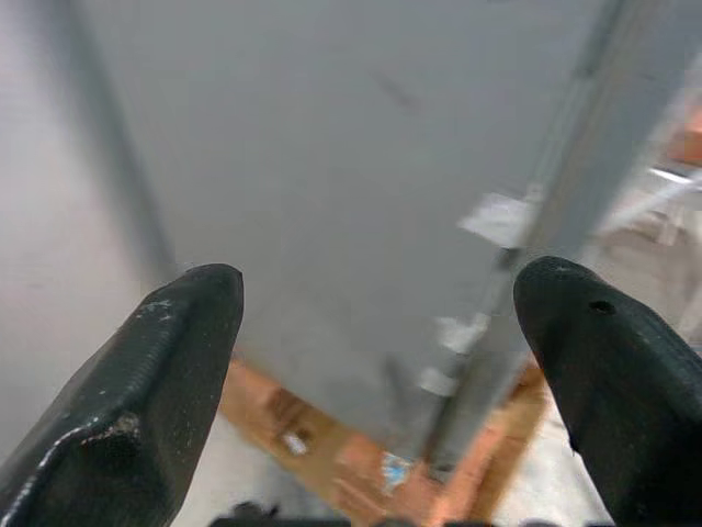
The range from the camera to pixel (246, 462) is eighty-four centimetres.
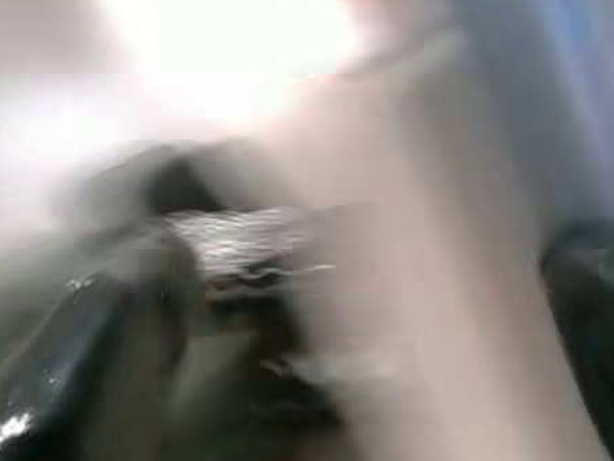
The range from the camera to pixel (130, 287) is seven centimetres.
